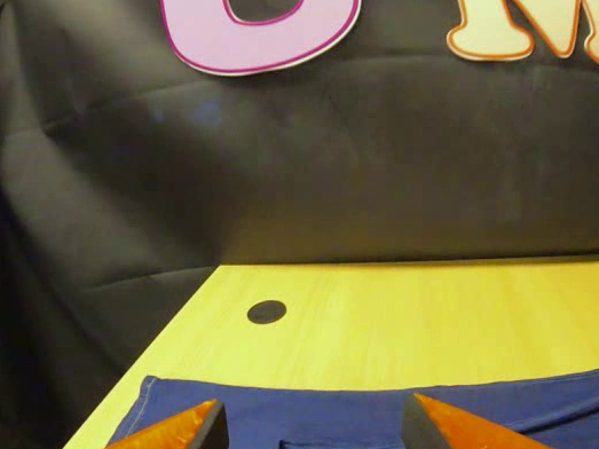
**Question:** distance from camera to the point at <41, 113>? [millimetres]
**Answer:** Maybe 560mm.

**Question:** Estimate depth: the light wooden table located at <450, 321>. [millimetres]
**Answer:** Somewhere near 423mm.

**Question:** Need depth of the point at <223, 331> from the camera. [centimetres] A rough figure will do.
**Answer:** It's about 49cm away.

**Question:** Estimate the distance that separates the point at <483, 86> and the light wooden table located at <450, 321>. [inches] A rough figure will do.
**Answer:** It's about 14in.

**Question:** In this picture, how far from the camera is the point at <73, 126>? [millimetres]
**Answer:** Roughly 567mm from the viewpoint.

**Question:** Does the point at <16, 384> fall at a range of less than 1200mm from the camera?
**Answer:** yes

